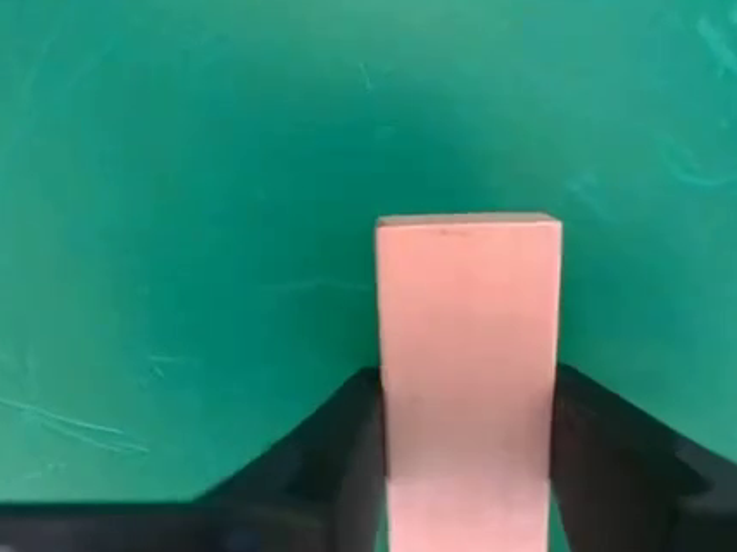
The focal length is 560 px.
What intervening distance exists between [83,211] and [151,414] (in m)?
0.039

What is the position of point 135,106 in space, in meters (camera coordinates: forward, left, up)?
(0.094, 0.038, 0.028)

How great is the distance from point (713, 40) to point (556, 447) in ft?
0.235

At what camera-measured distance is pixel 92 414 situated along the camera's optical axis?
0.106 m

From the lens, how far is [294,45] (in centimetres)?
9.1

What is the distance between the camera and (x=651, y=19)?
89 millimetres

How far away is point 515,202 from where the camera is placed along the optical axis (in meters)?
0.096

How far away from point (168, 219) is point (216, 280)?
0.043 feet

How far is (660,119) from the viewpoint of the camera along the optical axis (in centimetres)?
9.2

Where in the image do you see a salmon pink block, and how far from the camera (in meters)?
(468, 323), 0.087 meters

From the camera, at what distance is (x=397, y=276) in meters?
0.086

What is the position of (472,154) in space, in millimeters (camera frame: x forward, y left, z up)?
(94, -18, 21)

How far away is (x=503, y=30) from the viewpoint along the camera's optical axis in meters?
0.090

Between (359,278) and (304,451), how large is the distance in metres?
0.037

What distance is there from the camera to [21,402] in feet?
0.347
